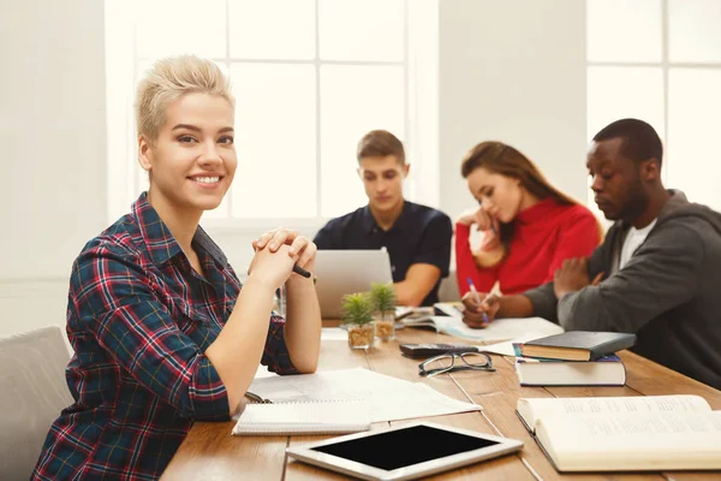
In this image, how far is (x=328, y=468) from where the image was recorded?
902 mm

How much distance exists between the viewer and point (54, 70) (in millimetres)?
3957

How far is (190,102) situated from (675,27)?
12.9 feet

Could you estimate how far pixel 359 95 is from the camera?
4438 millimetres

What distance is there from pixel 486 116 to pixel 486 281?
120 cm

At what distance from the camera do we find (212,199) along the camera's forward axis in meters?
1.42

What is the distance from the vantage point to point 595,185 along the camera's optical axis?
224 centimetres

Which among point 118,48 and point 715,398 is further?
point 118,48

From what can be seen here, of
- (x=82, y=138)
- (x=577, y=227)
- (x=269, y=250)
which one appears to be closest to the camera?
(x=269, y=250)

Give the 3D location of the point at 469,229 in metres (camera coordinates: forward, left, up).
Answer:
(3.46, -0.48, 0.05)

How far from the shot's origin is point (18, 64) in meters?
3.94

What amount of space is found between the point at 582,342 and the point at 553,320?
3.82ft

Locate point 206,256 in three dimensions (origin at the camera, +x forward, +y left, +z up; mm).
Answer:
(1539, 306, -32)

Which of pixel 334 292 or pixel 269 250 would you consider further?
pixel 334 292

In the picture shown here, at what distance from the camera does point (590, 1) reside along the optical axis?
14.8ft

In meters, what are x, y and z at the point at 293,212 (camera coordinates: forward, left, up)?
(4.39, 0.38, 0.16)

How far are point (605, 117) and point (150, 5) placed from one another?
266 centimetres

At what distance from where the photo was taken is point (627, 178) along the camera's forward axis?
7.21 ft

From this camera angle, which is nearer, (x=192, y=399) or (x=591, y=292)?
(x=192, y=399)

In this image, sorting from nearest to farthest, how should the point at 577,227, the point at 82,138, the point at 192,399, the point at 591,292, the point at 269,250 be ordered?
the point at 192,399
the point at 269,250
the point at 591,292
the point at 577,227
the point at 82,138

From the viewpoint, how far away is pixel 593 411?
1057mm

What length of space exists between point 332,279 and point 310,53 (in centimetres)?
231

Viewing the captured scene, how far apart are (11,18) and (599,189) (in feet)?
10.3
